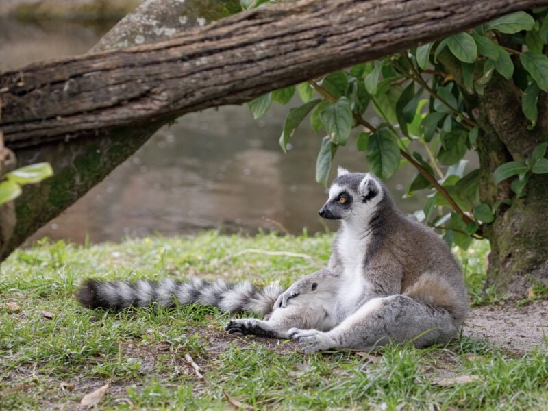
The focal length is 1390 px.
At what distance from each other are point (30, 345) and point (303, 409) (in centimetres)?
165

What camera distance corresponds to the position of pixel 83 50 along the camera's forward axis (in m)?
35.7

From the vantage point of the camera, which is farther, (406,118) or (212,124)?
(212,124)

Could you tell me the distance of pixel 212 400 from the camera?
17.7 feet

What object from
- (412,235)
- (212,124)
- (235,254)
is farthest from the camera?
(212,124)

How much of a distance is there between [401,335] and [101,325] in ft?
5.23

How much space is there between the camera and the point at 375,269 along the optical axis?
23.0 feet

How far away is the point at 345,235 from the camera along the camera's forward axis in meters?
7.68

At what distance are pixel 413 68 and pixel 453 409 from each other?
3.53 m

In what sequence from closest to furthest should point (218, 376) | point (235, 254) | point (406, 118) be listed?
point (218, 376) < point (406, 118) < point (235, 254)

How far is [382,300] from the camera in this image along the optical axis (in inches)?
258

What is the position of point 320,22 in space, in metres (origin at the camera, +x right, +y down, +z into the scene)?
(0.16, -0.63, 4.83)

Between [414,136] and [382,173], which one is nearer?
[382,173]

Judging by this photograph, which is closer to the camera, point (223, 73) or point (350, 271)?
point (223, 73)

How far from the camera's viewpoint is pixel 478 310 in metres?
8.75

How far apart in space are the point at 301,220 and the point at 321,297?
11.0 m

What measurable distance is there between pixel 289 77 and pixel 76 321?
2.47 meters

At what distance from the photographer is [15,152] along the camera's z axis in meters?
4.92

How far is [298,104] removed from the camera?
29.2 m

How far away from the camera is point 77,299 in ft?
23.6

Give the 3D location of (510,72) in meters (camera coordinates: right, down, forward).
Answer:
(1.27, -0.72, 7.49)

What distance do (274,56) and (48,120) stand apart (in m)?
0.81

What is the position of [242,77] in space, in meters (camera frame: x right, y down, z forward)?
(-0.11, -0.45, 4.86)
